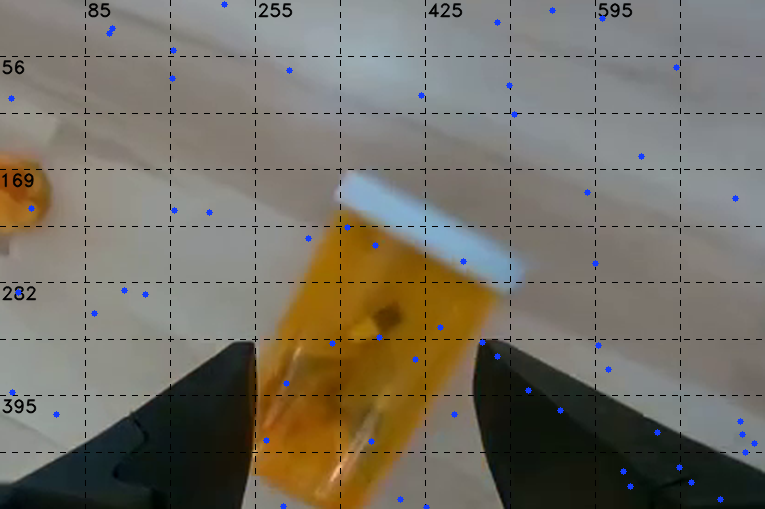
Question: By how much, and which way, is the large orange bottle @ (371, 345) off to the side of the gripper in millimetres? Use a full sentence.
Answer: Measured sideways from the fingers, the position of the large orange bottle @ (371, 345) is 3 mm right.

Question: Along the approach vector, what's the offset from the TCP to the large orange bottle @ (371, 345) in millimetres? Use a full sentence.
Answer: The forward offset of the large orange bottle @ (371, 345) from the gripper's fingertips along the gripper's axis is 26 mm.

